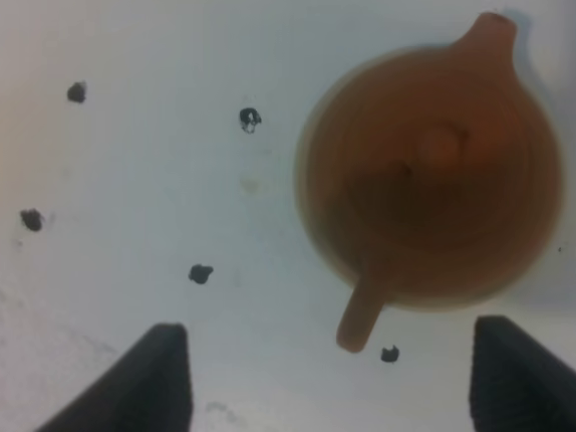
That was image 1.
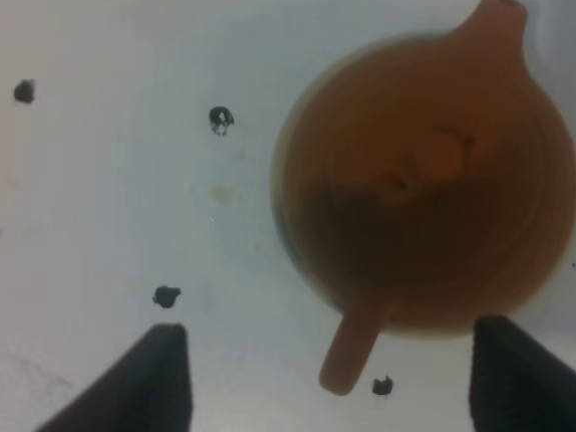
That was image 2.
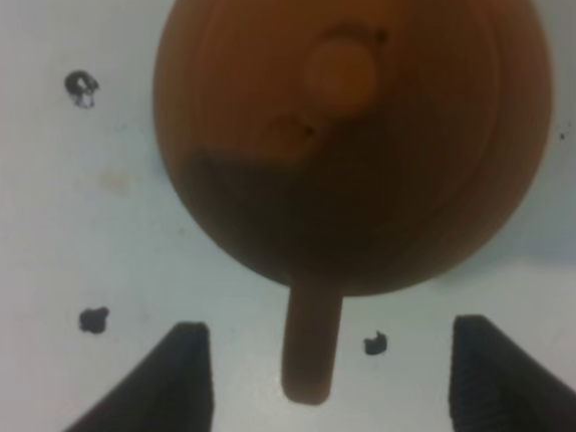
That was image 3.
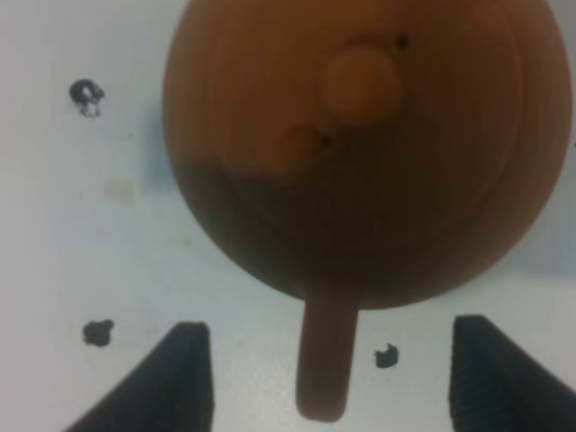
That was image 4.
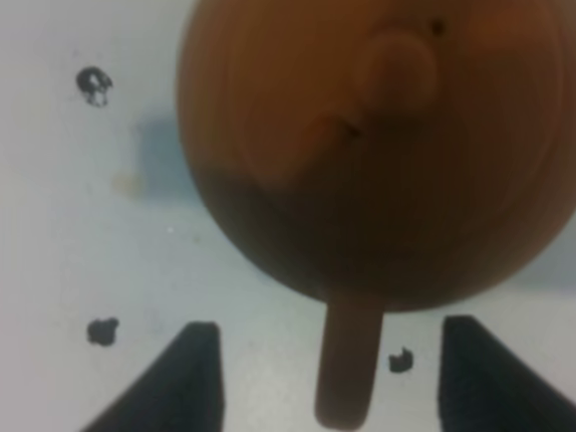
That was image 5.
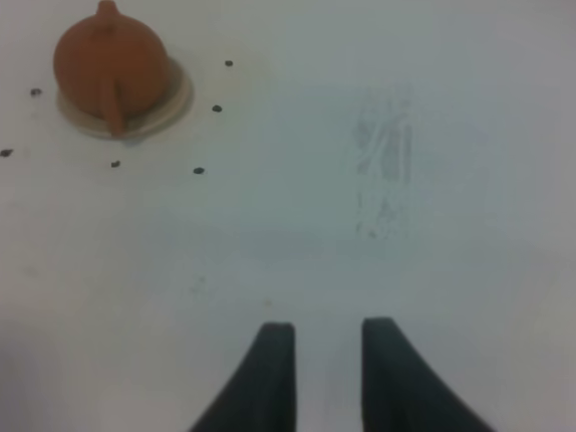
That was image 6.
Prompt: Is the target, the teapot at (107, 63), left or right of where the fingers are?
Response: From what I can see, left.

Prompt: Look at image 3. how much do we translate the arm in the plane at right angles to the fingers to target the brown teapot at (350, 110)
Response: Jog 0.4 cm right and 4.6 cm up.

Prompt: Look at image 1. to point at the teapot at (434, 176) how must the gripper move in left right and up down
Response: Jog 3.7 cm right and 0.7 cm up.

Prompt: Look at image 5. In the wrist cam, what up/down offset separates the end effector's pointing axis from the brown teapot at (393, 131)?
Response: A correction of 4.6 cm up.

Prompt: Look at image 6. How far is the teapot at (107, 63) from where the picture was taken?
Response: The camera is 45.7 cm from the teapot at (107, 63).

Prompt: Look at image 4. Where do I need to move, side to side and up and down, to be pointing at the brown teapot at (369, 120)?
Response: Approximately 0.7 cm right and 4.6 cm up.

